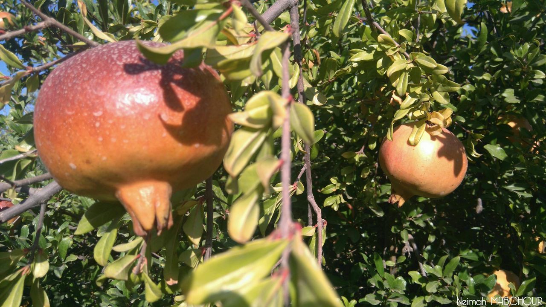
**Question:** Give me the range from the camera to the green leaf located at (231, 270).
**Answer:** 17.6 centimeters

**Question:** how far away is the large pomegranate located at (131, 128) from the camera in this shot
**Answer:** 23.6 centimeters

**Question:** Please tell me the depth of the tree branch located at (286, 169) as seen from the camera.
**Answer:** 18.5 centimeters

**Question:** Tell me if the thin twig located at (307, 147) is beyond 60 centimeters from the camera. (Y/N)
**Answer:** N

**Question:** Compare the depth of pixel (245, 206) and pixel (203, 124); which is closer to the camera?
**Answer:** pixel (245, 206)

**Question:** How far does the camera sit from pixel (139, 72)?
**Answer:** 25.0 centimeters

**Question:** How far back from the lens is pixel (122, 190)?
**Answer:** 25.7 centimeters

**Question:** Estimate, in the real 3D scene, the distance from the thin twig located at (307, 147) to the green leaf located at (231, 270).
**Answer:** 20.8 centimeters

